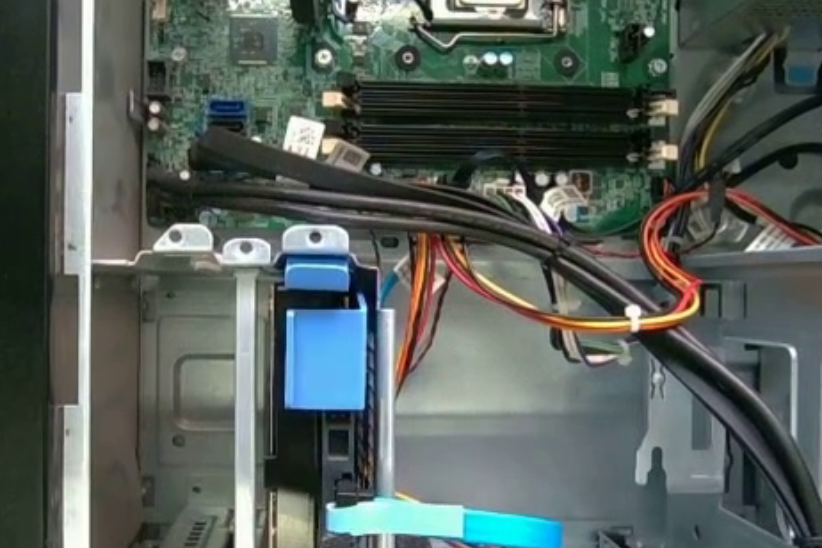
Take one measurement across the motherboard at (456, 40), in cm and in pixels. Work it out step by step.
True span ≈ 24.6 cm
Opposite edges: (146, 40), (669, 40)
Apparent span = 669 - 146 = 523 px
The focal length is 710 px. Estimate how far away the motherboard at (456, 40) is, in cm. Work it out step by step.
Depth = focal length * true span / apparent span = 710 * 24.6 / 523 = 33.4 cm
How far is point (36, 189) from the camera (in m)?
0.164
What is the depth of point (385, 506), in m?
0.177
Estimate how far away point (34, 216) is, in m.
0.164
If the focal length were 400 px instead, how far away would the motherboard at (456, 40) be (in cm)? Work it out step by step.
Depth = focal length * true span / apparent span = 400 * 24.6 / 523 = 18.8 cm
